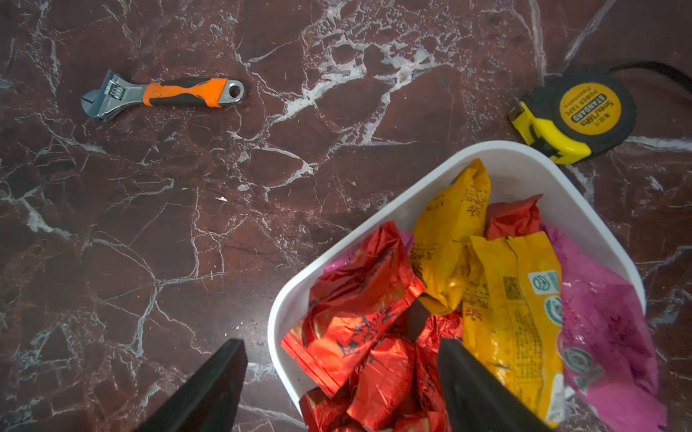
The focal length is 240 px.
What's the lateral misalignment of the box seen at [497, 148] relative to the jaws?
Close to 11.1 centimeters right.

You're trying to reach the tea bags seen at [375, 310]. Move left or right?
Right, as far as I can tell.

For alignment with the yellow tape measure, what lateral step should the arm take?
Best guess: 18.9 centimeters right.

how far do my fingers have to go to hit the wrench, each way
The wrench is 19.7 centimeters left, 7.8 centimeters up and 23.1 centimeters forward.

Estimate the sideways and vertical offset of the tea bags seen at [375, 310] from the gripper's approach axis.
Aligning the claw with the tea bags seen at [375, 310] in the end effector's frame takes 2.4 centimeters right and 4.8 centimeters down.

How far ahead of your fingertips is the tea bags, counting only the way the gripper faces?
Estimated 6.4 centimeters.

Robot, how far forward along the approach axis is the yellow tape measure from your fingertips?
The yellow tape measure is 14.7 centimeters ahead.

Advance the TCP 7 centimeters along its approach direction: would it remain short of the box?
Yes

